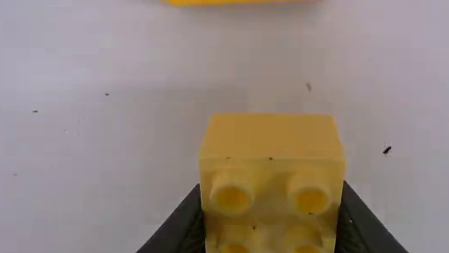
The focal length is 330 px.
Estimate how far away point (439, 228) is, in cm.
12.5
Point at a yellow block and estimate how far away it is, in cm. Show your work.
Position in the image: (272, 169)
Opposite edges: (201, 192), (341, 192)
Apparent size = 341 - 201 = 140 px
True size: about 3.2 cm
Depth = focal length * true size / apparent size = 330 * 3.2 / 140 = 7.5 cm
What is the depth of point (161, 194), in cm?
12.5
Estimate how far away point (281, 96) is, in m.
0.117
